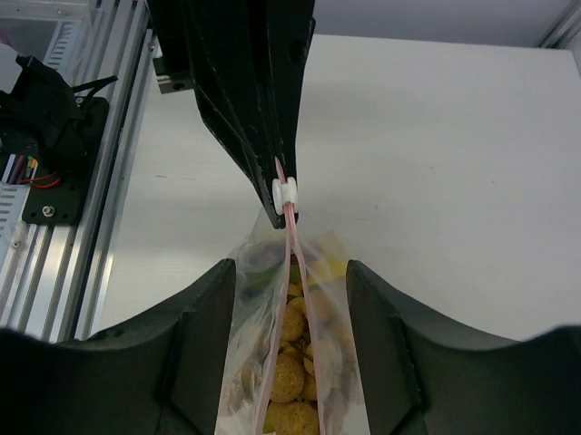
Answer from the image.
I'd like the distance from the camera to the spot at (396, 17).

About 0.616 metres.

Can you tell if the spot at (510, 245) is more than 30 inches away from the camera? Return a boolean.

False

